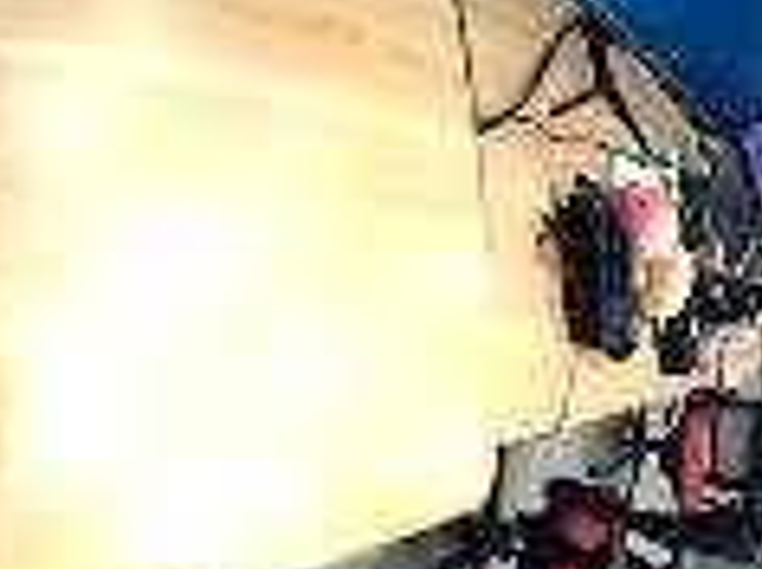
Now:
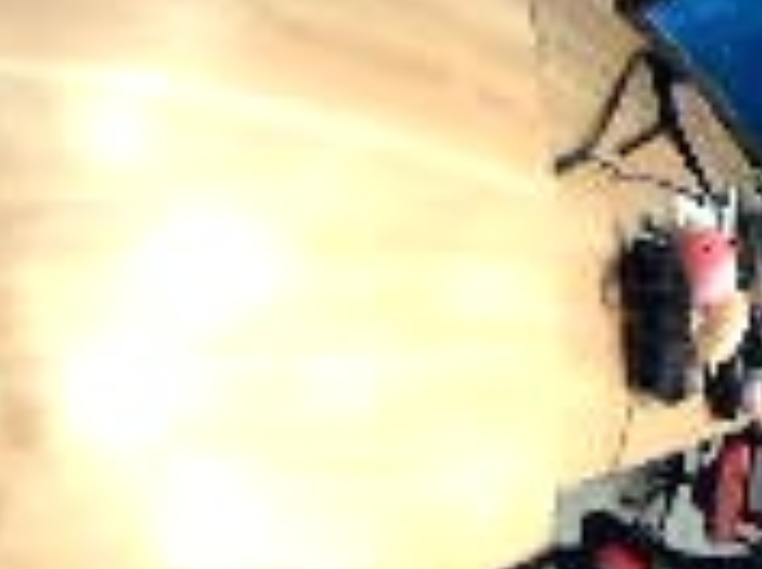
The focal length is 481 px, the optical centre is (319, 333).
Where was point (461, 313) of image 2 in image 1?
[392, 268]
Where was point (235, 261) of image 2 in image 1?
[164, 220]
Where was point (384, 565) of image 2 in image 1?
[329, 514]
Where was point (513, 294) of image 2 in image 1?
[444, 250]
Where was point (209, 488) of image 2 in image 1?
[149, 438]
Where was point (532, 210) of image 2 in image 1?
[462, 171]
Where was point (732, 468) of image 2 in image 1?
[696, 433]
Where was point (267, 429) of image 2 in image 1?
[203, 380]
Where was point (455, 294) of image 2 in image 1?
[384, 249]
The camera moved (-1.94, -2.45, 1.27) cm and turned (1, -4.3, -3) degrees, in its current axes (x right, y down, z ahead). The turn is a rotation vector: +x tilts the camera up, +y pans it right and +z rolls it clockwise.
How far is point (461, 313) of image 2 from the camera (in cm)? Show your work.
Same point in image 1: (392, 268)
Lens distortion: small
With the camera's turn undone = (392, 268) rotated by (-1, 4.3, 3) degrees = (432, 281)
Shift in y = 281 - 313 = -32 px
Pixels from centre = 281 - 333 = -52 px
Depth = (focal length * move down - pixels from centre * move ahead) / shift = (481 * (-2.45) - (-52) * 1.27) / (-32) = (-1178.45 - (-66.04)) / (-32) = -1112.41 / (-32) = 34.8 cm
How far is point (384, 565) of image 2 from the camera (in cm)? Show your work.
Same point in image 1: (329, 514)
Lens distortion: too large to triangulate
Depth: about 30.6 cm
